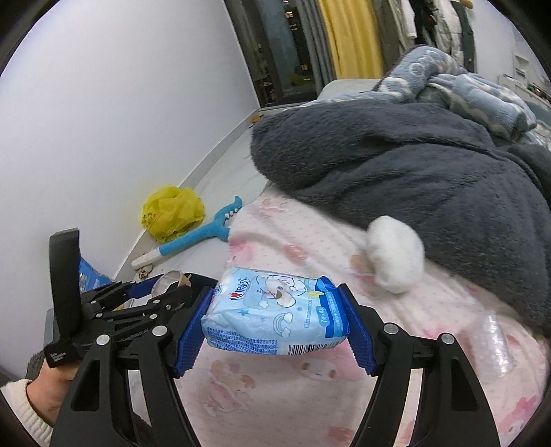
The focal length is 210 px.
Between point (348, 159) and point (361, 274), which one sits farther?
point (348, 159)

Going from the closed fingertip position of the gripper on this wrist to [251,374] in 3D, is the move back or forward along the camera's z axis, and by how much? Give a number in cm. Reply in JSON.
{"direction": "forward", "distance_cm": 2.1}

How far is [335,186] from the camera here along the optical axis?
224 mm

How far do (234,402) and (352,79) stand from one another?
1.240 meters

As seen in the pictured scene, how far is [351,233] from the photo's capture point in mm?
225

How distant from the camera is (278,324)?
84 millimetres

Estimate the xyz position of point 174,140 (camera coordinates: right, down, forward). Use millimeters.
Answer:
(-624, -568, 1120)

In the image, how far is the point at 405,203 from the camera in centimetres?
17.9

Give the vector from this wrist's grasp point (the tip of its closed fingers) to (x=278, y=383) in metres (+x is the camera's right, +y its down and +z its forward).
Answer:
(0.001, 0.086, 0.010)

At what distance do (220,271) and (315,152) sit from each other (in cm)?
69.1

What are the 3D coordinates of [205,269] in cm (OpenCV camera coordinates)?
(-28.8, 15.6, 83.9)

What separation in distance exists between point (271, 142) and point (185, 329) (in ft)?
0.781

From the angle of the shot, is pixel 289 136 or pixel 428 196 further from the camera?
pixel 289 136

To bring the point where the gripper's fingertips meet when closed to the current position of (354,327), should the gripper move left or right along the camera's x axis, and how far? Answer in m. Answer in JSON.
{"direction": "right", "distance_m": 0.034}

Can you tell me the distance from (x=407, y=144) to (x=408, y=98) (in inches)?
10.63

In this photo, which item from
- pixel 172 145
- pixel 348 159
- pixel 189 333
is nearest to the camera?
pixel 189 333

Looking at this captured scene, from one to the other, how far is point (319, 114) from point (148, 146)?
3.619 ft

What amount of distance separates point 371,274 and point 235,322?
14.9 centimetres

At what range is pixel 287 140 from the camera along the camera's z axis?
23.9 cm

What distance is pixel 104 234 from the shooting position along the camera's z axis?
77.0 centimetres

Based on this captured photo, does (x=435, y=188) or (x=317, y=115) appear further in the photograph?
(x=317, y=115)

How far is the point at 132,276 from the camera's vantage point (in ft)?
2.985

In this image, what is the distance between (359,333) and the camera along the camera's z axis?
7.6 cm

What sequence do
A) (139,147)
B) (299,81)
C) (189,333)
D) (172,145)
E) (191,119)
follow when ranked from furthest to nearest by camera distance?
(299,81) → (191,119) → (172,145) → (139,147) → (189,333)

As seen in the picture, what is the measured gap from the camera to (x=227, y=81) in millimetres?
1490

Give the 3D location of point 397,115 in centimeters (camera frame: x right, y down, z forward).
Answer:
(16.4, -15.7, 21.7)

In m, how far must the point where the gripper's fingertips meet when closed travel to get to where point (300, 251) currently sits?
0.091
